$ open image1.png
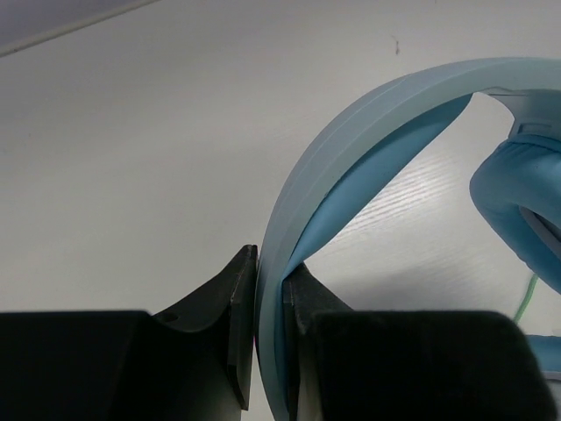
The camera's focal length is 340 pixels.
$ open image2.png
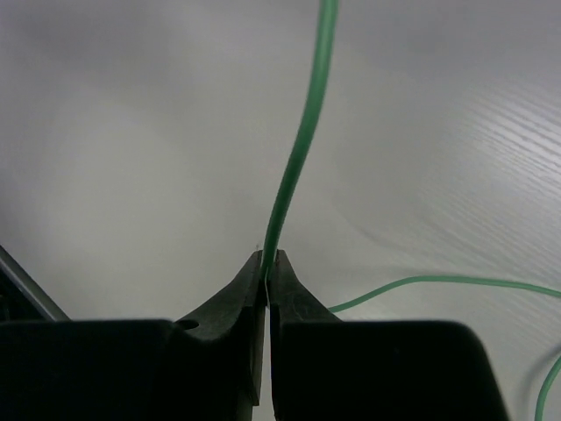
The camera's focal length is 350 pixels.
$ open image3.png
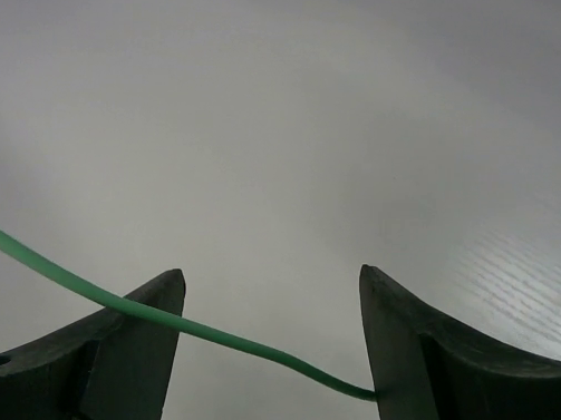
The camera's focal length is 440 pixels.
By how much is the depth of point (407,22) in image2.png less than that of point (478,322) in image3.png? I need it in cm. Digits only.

4.2

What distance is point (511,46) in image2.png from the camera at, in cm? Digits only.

19.6

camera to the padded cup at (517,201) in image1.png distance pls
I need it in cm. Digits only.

14.6

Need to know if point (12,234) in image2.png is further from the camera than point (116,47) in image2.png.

Yes.

